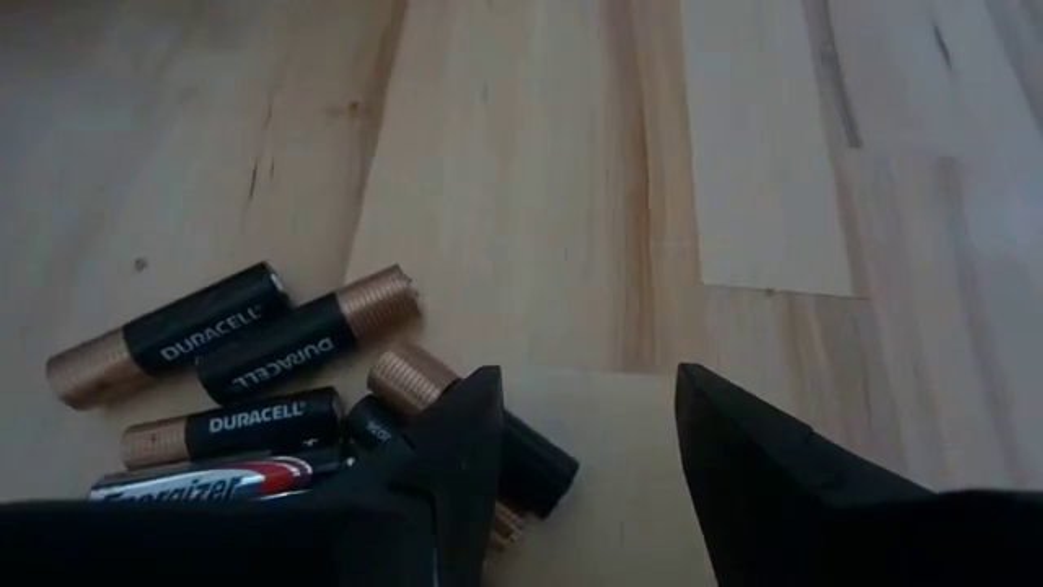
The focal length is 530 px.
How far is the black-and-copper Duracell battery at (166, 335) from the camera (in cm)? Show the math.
Actual span ≈ 1.3 cm
Opposite edges: (155, 310), (179, 363)
Span in the image = √((179 − 155)² + (363 − 310)²) = 58 px
Distance from the camera = focal length × actual span ÷ span in the image = 530 × 1.3 ÷ 58 = 11.9 cm
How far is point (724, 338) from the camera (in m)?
0.134
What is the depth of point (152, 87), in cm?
15.9
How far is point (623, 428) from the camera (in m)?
0.124
